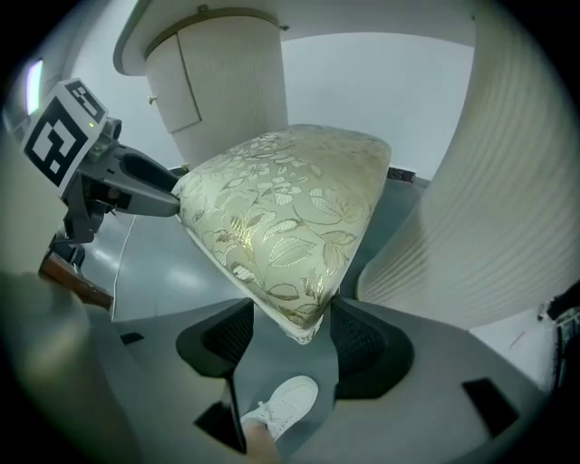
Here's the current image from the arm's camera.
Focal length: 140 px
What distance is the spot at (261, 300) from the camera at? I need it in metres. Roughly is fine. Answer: 0.09 metres
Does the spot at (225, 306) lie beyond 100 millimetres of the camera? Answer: No
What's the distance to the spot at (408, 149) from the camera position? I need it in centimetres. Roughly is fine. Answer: 64 centimetres
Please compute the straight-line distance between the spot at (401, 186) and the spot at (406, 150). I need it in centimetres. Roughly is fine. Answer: 24 centimetres
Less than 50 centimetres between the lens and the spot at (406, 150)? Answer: No
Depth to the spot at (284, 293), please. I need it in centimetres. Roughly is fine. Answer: 9 centimetres
